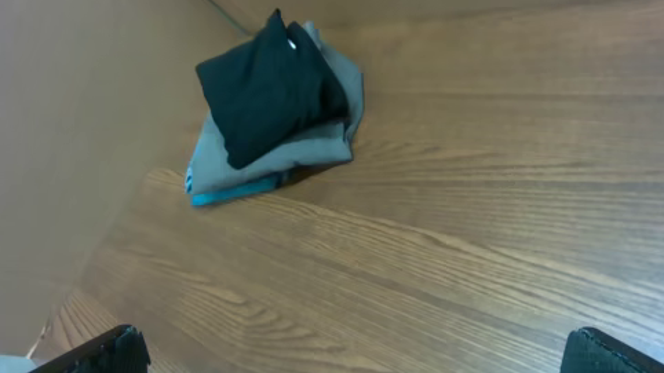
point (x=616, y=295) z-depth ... 39.5 centimeters
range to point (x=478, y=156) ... 55.5 centimeters
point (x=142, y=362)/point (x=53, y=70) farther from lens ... Point (x=53, y=70)
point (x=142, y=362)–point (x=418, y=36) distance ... 72.9 centimeters
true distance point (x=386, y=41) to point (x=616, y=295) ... 54.6 centimeters
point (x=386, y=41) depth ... 77.7 centimeters
